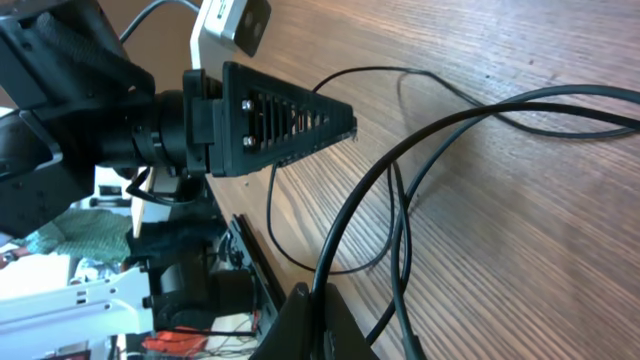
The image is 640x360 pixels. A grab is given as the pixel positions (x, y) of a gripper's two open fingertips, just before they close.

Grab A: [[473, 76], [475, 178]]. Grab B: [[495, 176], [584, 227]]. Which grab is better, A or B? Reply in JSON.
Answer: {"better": "A", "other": "misses"}

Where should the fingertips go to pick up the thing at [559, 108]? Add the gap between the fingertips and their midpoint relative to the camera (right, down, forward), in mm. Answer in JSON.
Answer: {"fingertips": [[463, 96], [491, 153]], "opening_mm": 32, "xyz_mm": [73, -25, 147]}

